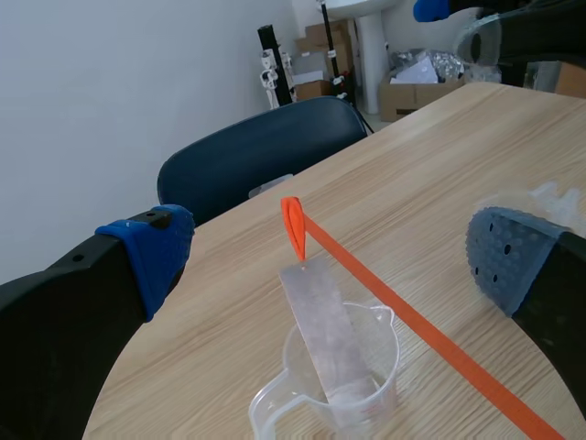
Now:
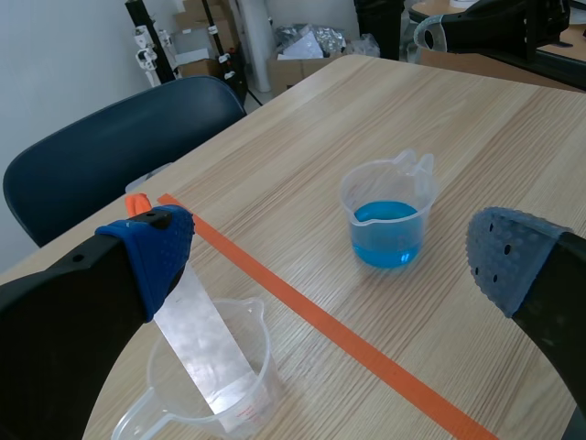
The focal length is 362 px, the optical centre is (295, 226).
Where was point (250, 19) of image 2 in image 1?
[367, 44]
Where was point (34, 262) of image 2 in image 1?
hidden
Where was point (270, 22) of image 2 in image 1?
[386, 47]
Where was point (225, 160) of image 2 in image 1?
[346, 176]
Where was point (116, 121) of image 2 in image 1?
[251, 133]
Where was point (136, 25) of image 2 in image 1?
[264, 48]
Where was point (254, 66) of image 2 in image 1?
[364, 88]
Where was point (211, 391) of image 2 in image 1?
[330, 386]
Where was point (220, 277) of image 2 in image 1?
[337, 284]
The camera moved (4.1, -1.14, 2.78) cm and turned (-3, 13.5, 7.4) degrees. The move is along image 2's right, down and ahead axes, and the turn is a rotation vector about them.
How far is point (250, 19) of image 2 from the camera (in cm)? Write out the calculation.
In image 1: (367, 44)
Lens distortion: small
Without the rotation = (367, 44) rotated by (3, -13.5, -7.4) degrees = (256, 19)
Shift in x = 256 − 250 = 6 px, too small to triangulate
Depth by eye ≈ 207.1 cm
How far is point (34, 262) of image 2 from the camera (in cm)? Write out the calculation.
In image 1: hidden, so can't triangulate
Depth by eye ≈ 48.6 cm
